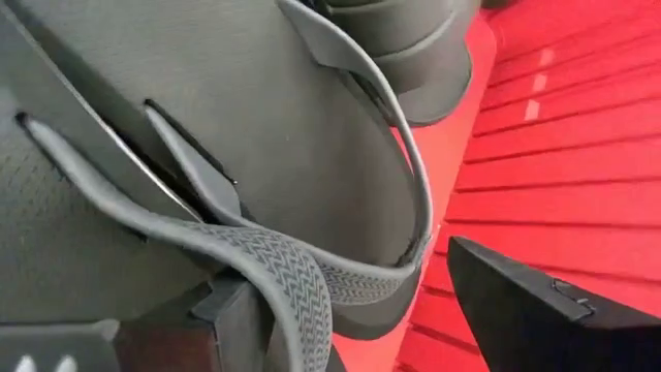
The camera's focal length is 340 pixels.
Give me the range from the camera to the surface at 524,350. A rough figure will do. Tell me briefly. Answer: The estimated depth of the surface at 524,350 from the camera is 3 inches.
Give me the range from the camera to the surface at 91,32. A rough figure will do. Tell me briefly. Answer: The estimated depth of the surface at 91,32 from the camera is 4 inches.
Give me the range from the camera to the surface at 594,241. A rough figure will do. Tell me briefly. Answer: The estimated depth of the surface at 594,241 from the camera is 8 inches.
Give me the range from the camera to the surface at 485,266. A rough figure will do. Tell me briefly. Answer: The estimated depth of the surface at 485,266 from the camera is 3 inches.
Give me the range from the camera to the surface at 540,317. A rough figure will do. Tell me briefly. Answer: The estimated depth of the surface at 540,317 from the camera is 3 inches.
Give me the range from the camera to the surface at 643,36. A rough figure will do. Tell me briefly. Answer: The estimated depth of the surface at 643,36 from the camera is 10 inches.
